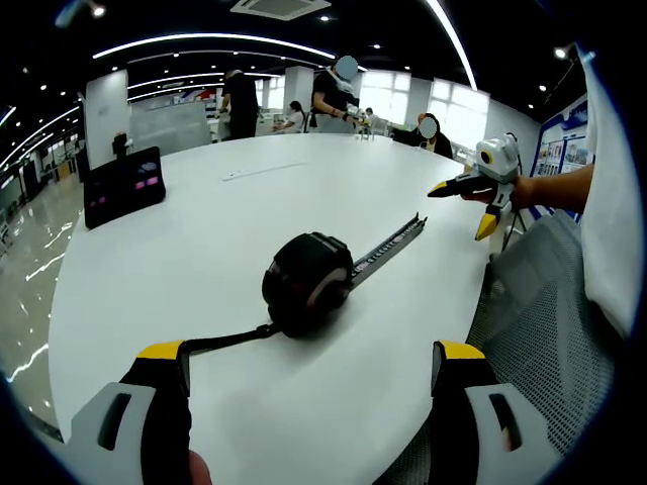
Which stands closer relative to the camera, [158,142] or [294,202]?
[294,202]

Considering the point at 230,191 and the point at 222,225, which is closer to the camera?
the point at 222,225

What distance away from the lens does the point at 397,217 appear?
41.7 cm

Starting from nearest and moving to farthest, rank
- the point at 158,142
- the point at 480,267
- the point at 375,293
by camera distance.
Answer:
the point at 375,293, the point at 480,267, the point at 158,142

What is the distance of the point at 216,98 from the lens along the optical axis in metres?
4.770

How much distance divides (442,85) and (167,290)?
633.9 centimetres

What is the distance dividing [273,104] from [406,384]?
24.391 feet

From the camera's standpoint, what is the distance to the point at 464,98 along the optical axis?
3396mm

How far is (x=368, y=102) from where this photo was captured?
5.183 metres

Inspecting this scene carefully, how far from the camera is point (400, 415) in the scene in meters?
0.132

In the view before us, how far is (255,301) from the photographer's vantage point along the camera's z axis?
0.221 m

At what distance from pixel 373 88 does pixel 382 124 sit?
191.6 centimetres

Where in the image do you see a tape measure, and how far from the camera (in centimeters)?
[308,282], 15.5 centimeters

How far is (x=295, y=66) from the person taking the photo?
15.008 feet

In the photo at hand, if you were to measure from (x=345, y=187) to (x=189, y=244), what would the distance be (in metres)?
0.381

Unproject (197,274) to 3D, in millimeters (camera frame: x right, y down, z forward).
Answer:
(-152, 36, 240)

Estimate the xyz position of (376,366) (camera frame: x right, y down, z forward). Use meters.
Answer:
(0.055, 0.113, 0.174)

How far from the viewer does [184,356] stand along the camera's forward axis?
0.084 metres
